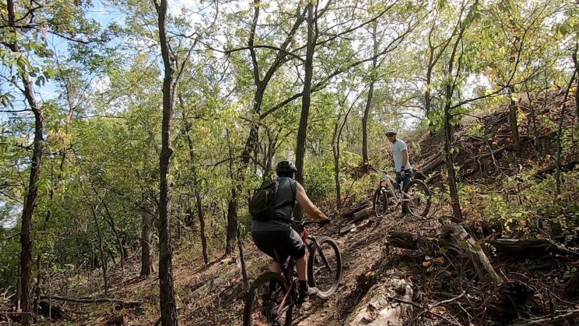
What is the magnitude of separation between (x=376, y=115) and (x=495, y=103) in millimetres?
20440

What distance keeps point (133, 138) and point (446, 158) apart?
1222 centimetres

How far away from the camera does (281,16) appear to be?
1059cm

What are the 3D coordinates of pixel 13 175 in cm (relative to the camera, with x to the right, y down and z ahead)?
(-567, 26, 659)

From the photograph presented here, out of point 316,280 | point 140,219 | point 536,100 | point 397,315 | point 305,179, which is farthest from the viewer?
point 140,219

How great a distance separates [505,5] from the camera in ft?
12.5

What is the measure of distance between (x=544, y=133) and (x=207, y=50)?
9045 mm

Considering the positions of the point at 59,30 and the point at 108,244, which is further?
the point at 108,244

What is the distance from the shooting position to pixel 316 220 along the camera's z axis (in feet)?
14.6

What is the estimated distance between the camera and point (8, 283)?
35.2 feet

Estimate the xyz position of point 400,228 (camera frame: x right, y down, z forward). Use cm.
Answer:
(237, 139, 708)

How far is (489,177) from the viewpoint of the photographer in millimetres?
8881

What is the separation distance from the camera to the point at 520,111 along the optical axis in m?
10.1

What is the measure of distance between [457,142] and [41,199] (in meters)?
11.4

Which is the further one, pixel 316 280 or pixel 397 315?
pixel 316 280

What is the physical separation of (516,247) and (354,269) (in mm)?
2653

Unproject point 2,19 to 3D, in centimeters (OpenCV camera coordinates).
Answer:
(-437, -219, 488)

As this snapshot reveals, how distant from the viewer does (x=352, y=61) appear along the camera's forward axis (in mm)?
10513

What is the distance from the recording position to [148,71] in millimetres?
11228

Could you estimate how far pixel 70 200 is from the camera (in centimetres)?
1127

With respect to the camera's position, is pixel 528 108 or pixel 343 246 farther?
pixel 528 108

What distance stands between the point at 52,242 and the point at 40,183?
8.29 ft

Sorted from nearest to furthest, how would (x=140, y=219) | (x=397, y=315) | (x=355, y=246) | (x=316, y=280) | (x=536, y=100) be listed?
(x=397, y=315) < (x=316, y=280) < (x=355, y=246) < (x=536, y=100) < (x=140, y=219)
